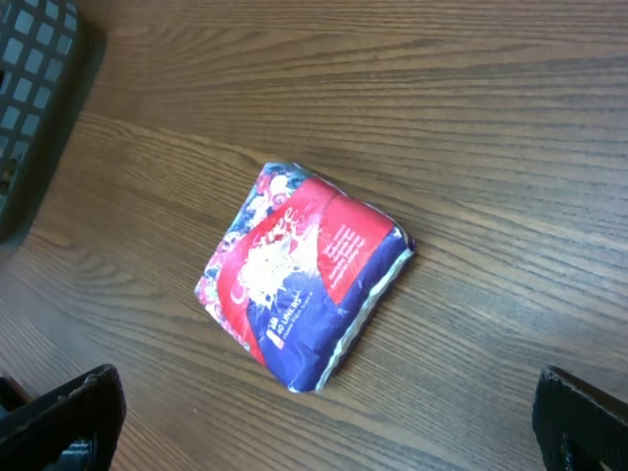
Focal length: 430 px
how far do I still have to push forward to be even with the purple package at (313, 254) ~181 millimeters
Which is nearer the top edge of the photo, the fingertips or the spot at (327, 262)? the spot at (327, 262)
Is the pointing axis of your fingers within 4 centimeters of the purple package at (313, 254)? no
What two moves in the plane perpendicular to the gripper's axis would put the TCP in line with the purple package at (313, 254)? left 10 millimeters, then down 59 millimeters
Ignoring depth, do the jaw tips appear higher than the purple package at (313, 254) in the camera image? no
